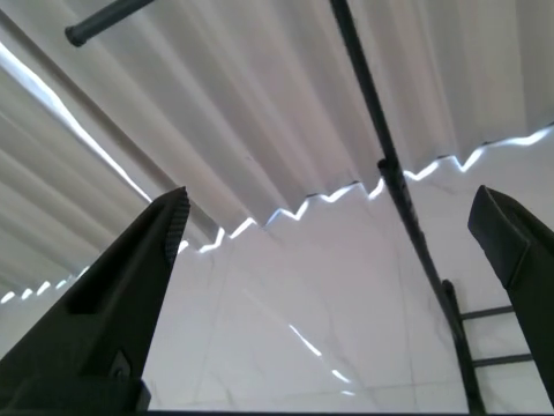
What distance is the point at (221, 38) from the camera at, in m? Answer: About 1.156 meters.
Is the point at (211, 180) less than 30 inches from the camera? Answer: No.
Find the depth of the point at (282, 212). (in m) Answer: Looks like 1.733 meters.
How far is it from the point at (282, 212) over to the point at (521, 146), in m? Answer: The distance is about 1.005 meters.
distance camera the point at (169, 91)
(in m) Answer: 1.278 meters or so.
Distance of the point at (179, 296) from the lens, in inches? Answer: 67.3 inches from the camera.
